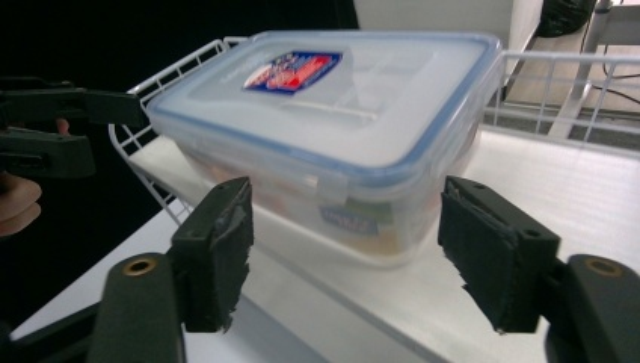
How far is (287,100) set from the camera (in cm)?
17.4

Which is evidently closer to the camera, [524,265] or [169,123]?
[524,265]

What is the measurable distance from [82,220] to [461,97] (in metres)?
1.211

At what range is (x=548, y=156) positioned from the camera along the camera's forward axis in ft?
0.622

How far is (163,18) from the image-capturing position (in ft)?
3.522

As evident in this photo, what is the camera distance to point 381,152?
128 mm

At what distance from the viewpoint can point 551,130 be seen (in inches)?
51.16

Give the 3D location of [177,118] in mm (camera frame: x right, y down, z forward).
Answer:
(-84, -37, 194)

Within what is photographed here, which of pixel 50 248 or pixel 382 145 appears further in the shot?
pixel 50 248

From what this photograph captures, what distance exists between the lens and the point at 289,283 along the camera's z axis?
38.9 centimetres

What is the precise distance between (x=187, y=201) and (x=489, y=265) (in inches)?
8.61

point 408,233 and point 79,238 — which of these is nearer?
point 408,233

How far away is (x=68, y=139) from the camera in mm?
176

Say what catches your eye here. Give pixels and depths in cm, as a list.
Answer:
- box (340,120): 14.9 cm

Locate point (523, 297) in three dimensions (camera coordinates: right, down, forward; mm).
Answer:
(43, 24, 68)

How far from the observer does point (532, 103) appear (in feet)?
4.864

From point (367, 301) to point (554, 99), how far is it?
1723mm
